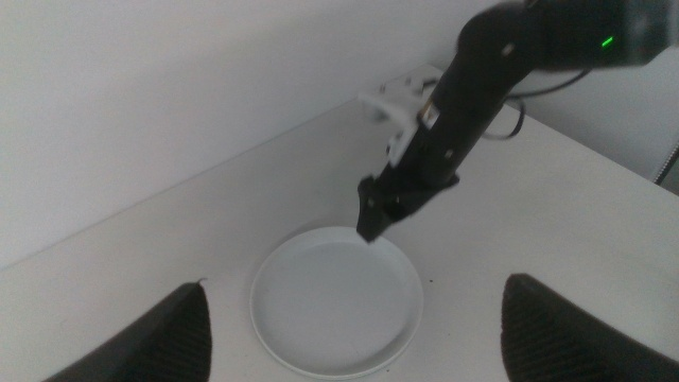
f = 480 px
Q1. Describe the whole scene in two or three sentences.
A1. A shallow, round, pale dish sits on a light-coloured surface in front of a plain pale wall. A black robot arm with a cable reaches in from the upper right, its tip near the dish. Two dark gripper fingers show at the bottom of the view.

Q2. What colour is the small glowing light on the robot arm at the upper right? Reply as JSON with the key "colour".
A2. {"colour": "green"}

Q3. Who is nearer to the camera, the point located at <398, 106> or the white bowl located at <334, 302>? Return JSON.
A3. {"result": "point located at <398, 106>"}

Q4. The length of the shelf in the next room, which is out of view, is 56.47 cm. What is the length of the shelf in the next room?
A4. 56.47 cm

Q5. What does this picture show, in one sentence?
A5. It shows a black robot arm reaching towards a round, pale dish on a light surface, seen from between two dark gripper fingers.

